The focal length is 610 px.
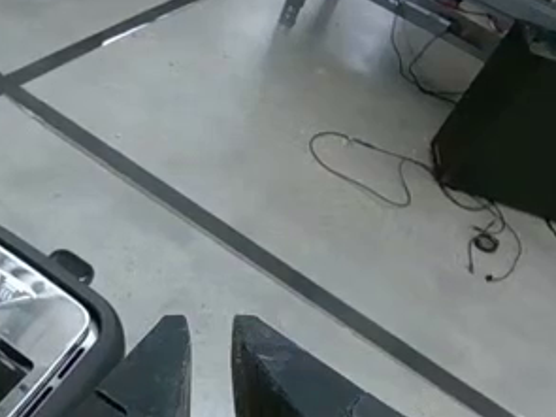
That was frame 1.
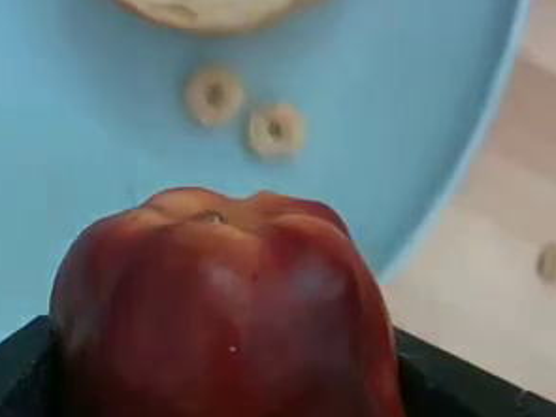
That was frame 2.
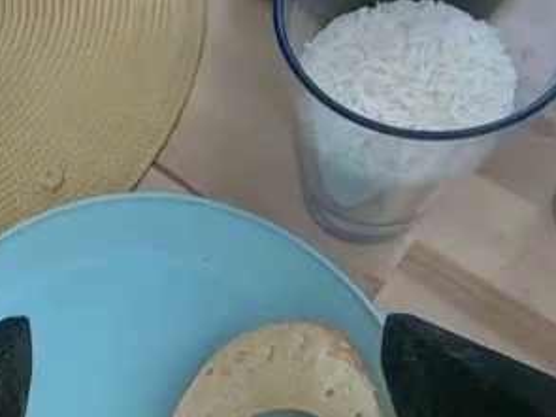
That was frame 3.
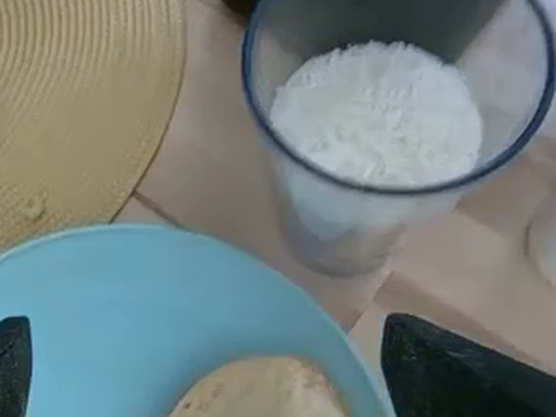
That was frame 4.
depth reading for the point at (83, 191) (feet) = 1.1
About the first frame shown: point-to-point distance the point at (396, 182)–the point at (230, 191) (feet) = 2.4
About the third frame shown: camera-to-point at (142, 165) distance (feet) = 1.1
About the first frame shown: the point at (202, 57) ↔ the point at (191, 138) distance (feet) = 1.9
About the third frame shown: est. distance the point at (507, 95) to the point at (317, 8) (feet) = 0.2
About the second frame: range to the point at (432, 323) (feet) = 0.7
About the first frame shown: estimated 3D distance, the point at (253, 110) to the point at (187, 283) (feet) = 3.2
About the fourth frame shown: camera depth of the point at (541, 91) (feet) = 0.6
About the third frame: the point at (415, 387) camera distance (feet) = 0.3
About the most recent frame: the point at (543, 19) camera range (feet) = 0.6
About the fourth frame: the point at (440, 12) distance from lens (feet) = 0.7
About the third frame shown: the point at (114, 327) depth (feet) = 1.0
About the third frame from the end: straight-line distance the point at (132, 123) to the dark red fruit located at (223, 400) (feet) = 0.4
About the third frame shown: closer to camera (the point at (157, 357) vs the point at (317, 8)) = point at (317, 8)
